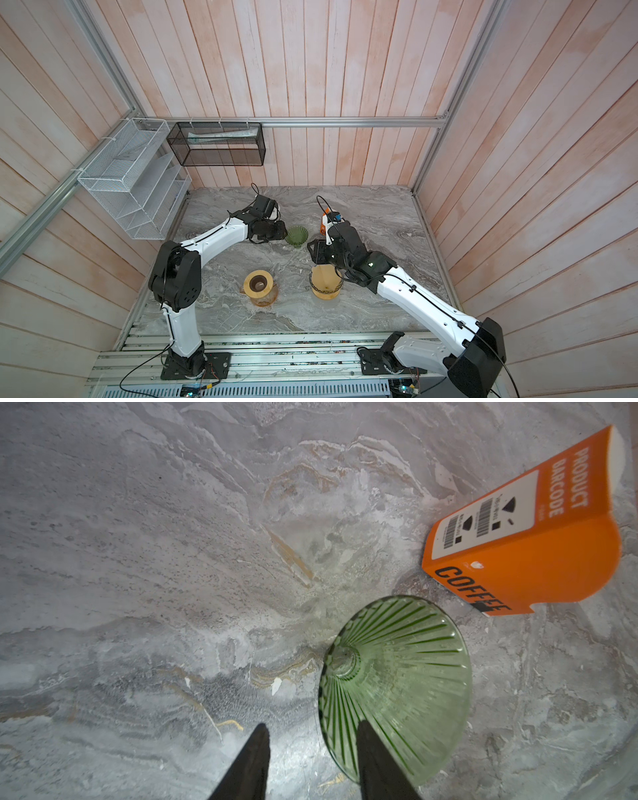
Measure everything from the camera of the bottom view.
* **the orange COFFEE box at <517, 546> depth:** 15 cm
* **the orange COFFEE box at <517, 546> L/R:** right
* **tool-frame up/down offset to the orange COFFEE box at <517, 546>:** 5 cm up
